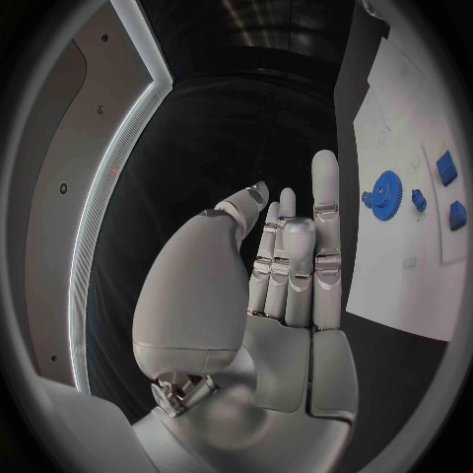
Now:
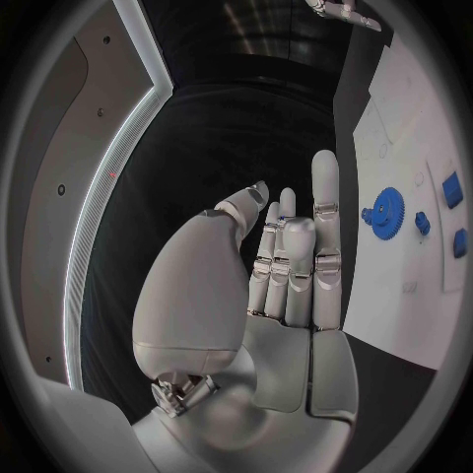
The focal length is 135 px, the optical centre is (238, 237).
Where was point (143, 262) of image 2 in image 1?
[147, 255]
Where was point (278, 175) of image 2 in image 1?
[279, 165]
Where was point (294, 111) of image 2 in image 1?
[294, 102]
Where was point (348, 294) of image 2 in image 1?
[350, 276]
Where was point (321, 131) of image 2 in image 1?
[322, 121]
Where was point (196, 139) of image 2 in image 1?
[197, 132]
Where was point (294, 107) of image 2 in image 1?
[294, 98]
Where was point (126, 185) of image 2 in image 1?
[128, 181]
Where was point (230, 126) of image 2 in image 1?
[230, 118]
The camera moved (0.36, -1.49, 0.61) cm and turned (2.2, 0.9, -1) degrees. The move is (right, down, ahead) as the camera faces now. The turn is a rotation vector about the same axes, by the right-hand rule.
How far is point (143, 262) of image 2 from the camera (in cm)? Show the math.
Match in image 1: (147, 255)
Lens distortion: too large to triangulate
Depth ≈ 64.3 cm
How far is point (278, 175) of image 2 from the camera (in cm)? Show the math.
Match in image 1: (279, 165)
Lens distortion: too large to triangulate
Depth ≈ 59.4 cm
